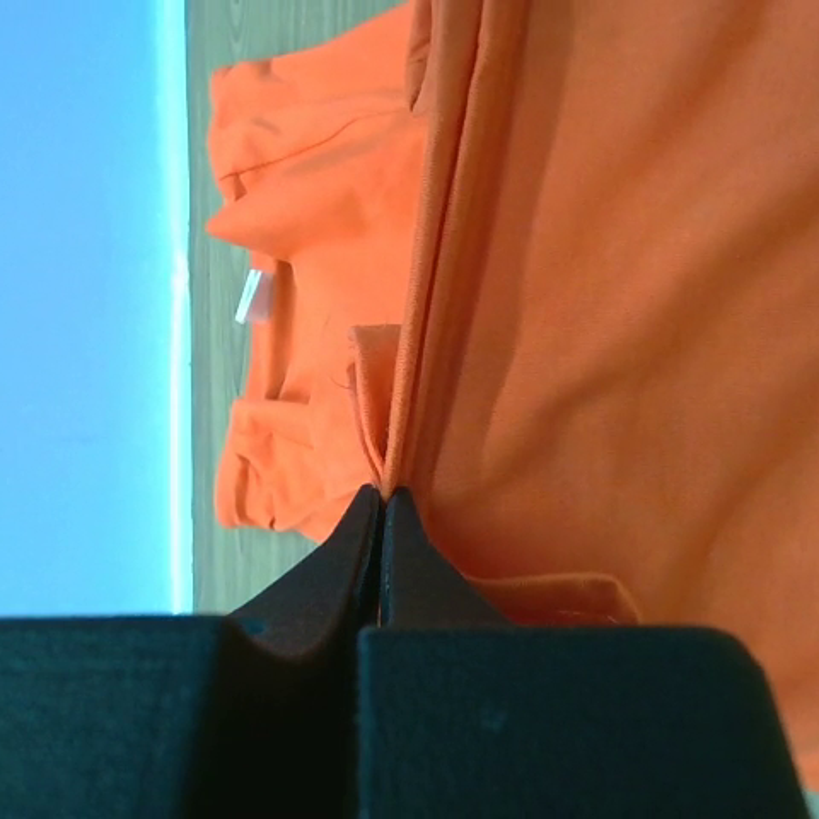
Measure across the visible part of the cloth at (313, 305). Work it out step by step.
Actual size ≈ 22.9 cm
Edge pixels: (309, 534), (319, 46)
Size in pixels = √((319 − 309)² + (534 − 46)²) = 488 px
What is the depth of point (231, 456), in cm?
35.2
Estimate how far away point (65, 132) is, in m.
0.414
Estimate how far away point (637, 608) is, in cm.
15.1
